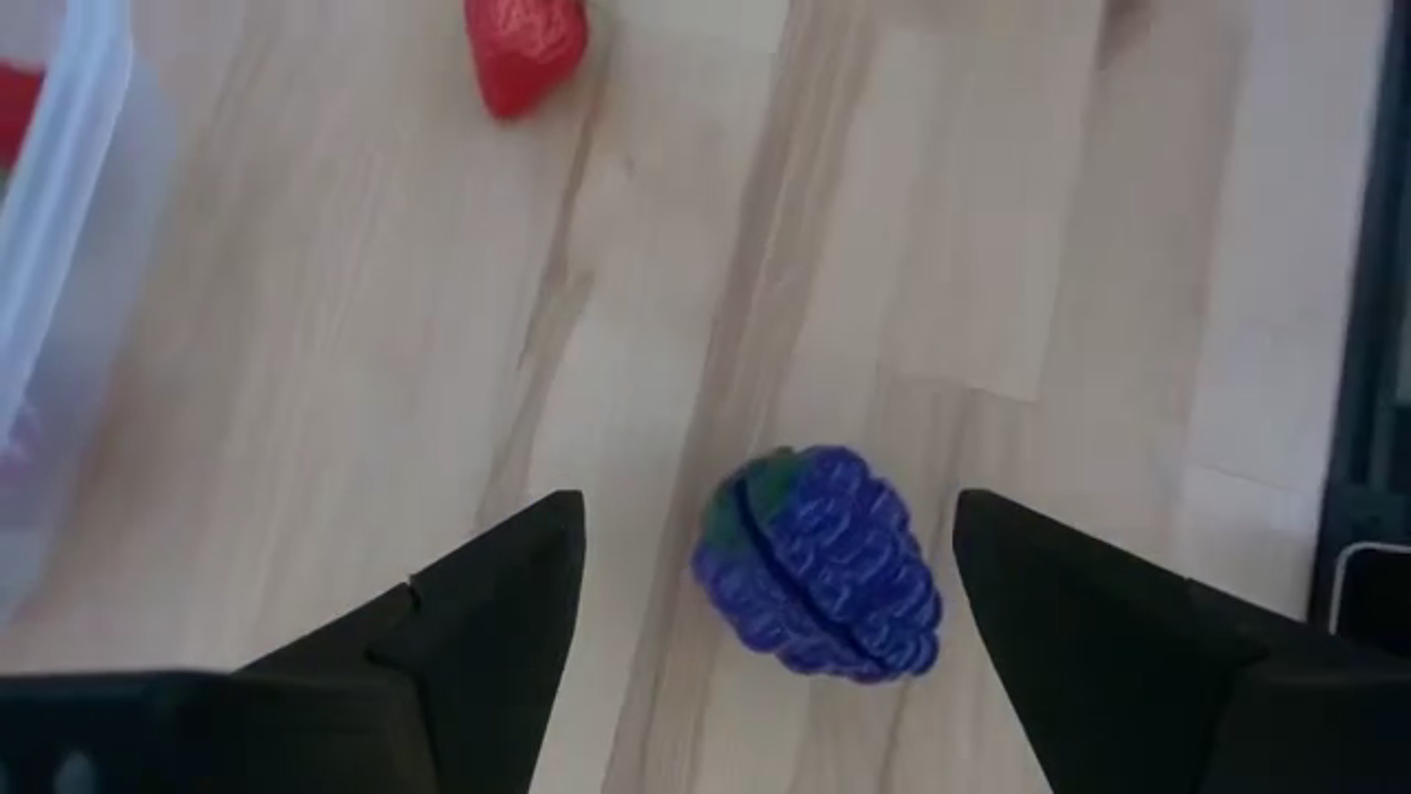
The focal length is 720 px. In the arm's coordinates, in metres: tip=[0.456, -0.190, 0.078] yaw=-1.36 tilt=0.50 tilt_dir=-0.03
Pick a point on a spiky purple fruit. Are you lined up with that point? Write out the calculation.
Spiky purple fruit: at (819, 565)
Where the gripper would land: (732, 521)
Offset right in the picture ~ 0.016 m
Offset up in the picture ~ -0.010 m
Picture right, in the arm's axes = (cos(yaw), sin(yaw)) = (cos(-1.36), sin(-1.36)) = (0.209, -0.978)
Picture up, in the arm's axes = (-sin(yaw), cos(yaw)) = (0.978, 0.209)
Move = offset right * picture right + offset up * picture up = 0.016 * (0.209, -0.978) + (-0.010) * (0.978, 0.209) = (-0.006, -0.018) m
Target = tip + move = (0.456, -0.190) + (-0.006, -0.018) = (0.450, -0.208) m
Distance to move = sqrt((-0.006)**2 + (-0.018)**2) = 0.019 m
Lined up (within 0.02 m)? 0.019 < 0.02, so yes
